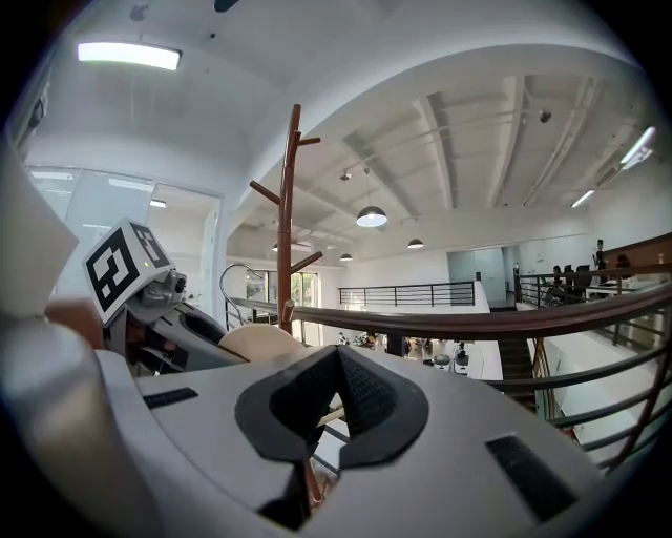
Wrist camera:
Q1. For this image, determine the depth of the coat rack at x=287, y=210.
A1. about 14.3 inches

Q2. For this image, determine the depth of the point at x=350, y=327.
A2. about 26.8 inches

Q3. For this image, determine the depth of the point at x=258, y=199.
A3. about 66.9 inches

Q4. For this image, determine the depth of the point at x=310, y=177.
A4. about 128.9 inches

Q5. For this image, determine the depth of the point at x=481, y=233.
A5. about 160.0 inches

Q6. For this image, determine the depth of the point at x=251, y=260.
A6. about 189.4 inches

